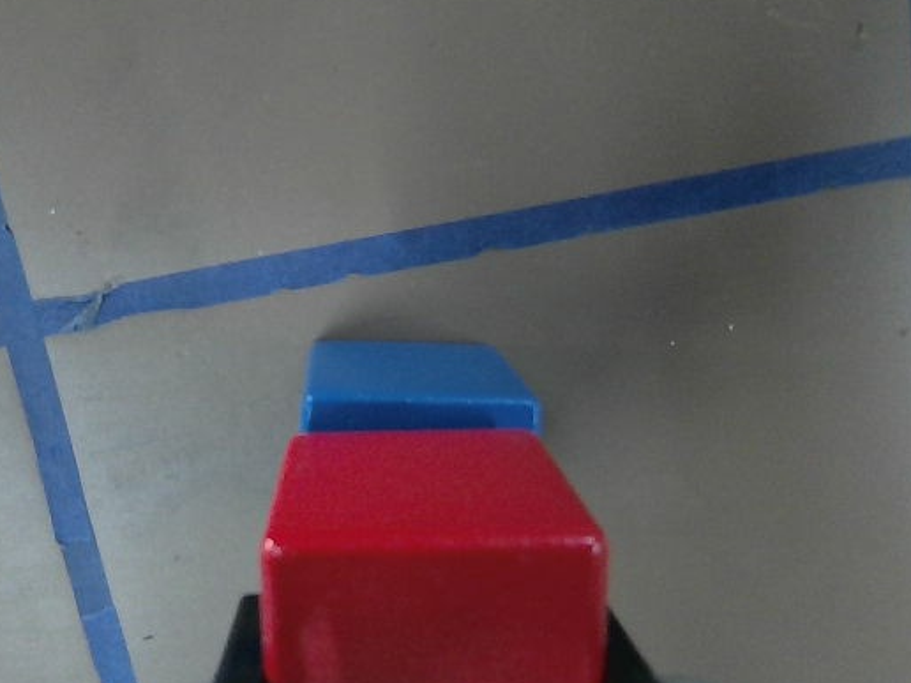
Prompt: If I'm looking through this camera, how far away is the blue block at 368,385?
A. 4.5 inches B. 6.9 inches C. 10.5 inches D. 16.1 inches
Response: B

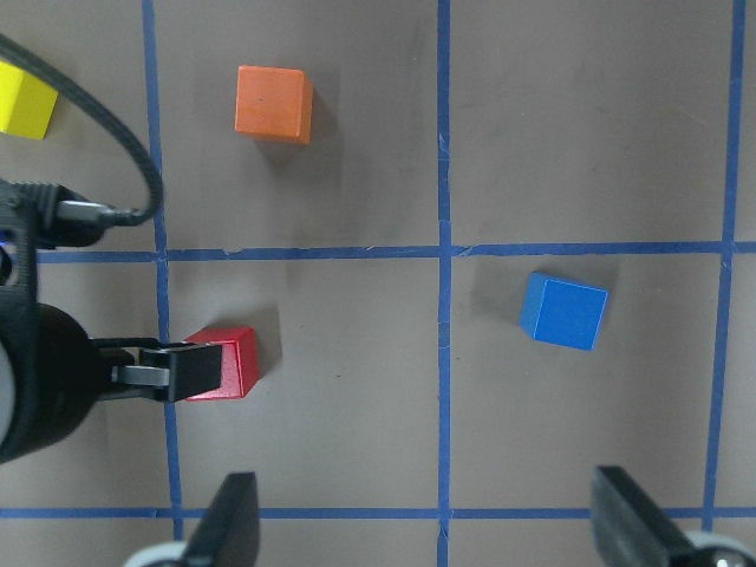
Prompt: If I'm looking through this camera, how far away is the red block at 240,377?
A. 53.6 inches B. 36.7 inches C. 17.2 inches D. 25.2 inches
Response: C

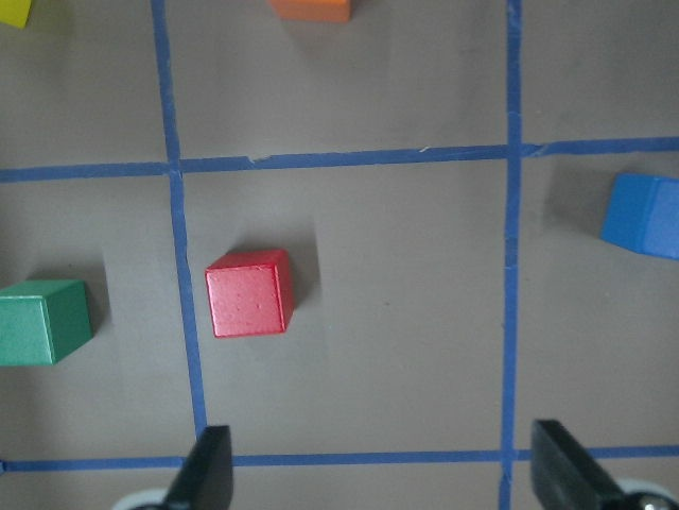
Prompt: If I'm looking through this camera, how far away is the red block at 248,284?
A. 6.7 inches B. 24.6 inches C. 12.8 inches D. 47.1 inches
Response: C

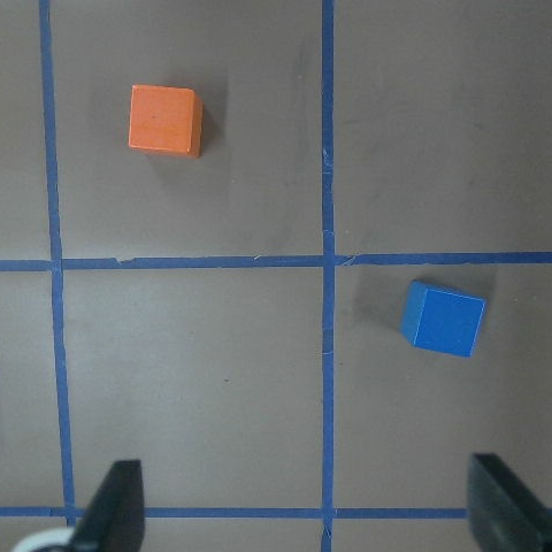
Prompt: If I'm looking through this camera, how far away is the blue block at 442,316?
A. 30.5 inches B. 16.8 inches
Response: B

